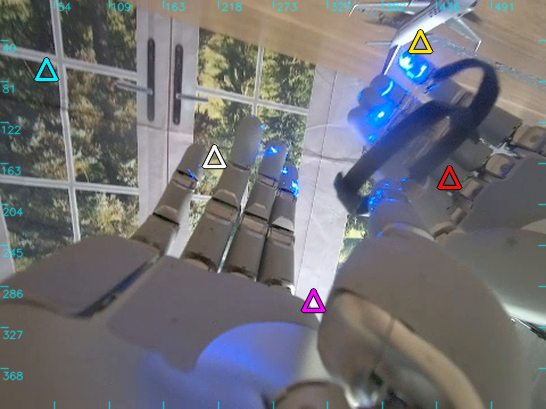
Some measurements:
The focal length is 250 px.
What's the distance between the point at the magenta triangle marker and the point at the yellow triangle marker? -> About 0.562 metres
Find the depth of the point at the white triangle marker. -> About 0.521 metres
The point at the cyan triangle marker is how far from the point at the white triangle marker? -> About 0.291 metres
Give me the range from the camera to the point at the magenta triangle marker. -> About 0.674 metres
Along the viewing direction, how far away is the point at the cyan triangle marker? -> About 0.428 metres
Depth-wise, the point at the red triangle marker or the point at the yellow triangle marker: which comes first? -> The point at the red triangle marker
